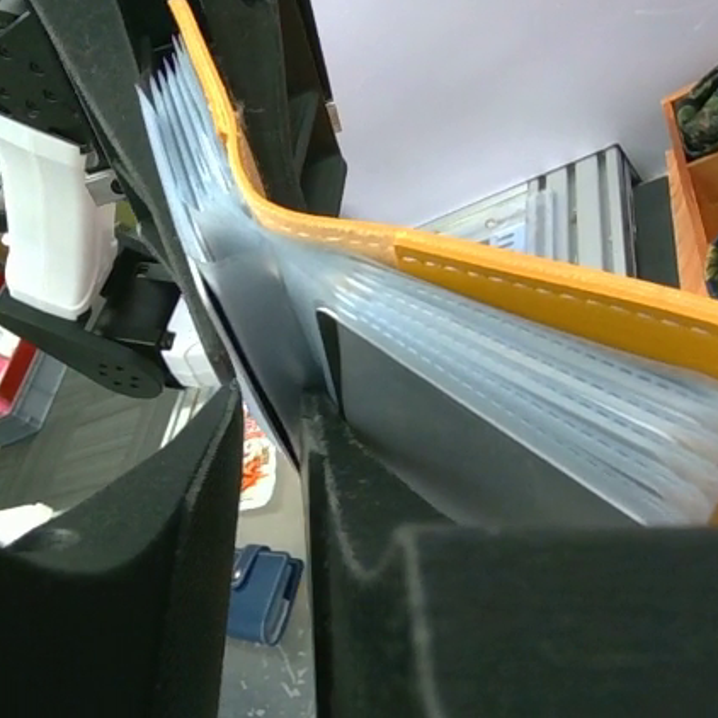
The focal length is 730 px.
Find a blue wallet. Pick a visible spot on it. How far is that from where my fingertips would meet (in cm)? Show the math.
Where the fingertips would meet: pixel (275, 402), depth ≈ 14.9 cm
Blue wallet: pixel (264, 569), depth ≈ 63.5 cm
Ahead = object depth - fingertip depth = 63.5 - 14.9 = 48.6 cm
Right of the fingertips ≈ -2.9 cm
Down from the fingertips ≈ 21.0 cm
Straight-line distance = √(ahead² + right² + down²) = √(48.6² + (-2.9)² + 21.0²) = 53.0 cm
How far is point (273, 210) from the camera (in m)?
0.111
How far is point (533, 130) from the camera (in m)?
0.681
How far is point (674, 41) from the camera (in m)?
0.585
